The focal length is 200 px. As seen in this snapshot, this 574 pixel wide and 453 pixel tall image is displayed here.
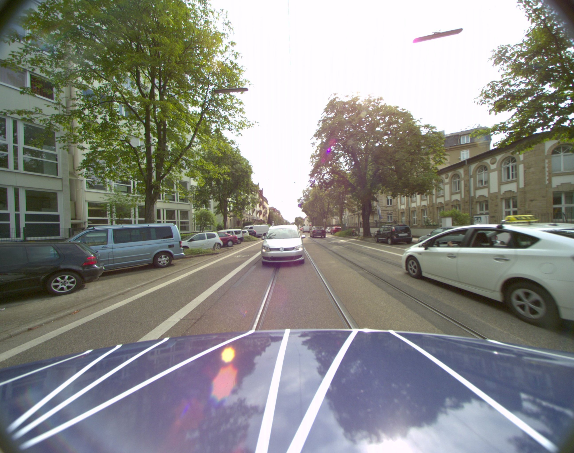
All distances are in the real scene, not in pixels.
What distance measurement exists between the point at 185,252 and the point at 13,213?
8894mm

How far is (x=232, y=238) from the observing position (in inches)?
732

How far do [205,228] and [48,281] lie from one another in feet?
86.2

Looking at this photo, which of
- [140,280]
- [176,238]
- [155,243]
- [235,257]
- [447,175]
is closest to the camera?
[140,280]

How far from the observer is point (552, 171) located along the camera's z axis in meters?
15.3

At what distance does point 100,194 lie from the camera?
671 inches

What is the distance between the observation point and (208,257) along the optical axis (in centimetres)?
1228

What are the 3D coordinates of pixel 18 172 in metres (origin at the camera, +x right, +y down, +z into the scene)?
(-16.45, -3.44, 12.29)

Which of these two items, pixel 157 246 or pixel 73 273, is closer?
pixel 73 273

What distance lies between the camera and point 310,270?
7.71m

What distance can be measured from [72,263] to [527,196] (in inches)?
1070

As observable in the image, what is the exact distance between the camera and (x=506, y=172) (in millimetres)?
21259

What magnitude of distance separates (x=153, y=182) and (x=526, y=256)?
14356mm

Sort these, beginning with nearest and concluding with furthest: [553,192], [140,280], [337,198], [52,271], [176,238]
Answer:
[52,271] < [140,280] < [176,238] < [553,192] < [337,198]

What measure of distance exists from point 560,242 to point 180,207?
28.4 meters

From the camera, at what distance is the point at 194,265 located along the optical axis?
9.59m

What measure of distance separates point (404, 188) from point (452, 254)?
16393 millimetres

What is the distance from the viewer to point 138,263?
816cm

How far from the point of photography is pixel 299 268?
318 inches

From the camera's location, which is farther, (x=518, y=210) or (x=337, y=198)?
(x=337, y=198)

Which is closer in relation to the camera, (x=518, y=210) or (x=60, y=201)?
(x=60, y=201)

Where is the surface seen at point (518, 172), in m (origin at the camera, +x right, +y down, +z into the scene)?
(19.03, -4.63, 16.66)

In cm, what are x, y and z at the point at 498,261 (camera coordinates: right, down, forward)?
(380, 58, 364)
